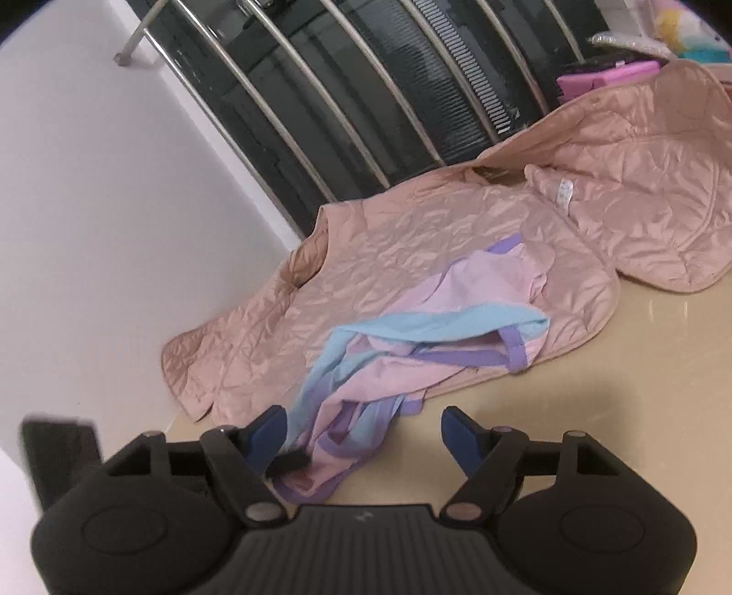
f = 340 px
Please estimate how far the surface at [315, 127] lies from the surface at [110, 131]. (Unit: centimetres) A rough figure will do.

About 53 centimetres, straight-line.

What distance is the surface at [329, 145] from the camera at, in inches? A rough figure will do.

It's about 30 inches away.

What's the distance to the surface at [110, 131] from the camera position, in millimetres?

Close to 543 millimetres.

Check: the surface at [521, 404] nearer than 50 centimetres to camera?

yes

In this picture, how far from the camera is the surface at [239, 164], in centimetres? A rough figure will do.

I'd estimate 85 centimetres.

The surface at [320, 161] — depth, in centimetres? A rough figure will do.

The depth is 76 centimetres.

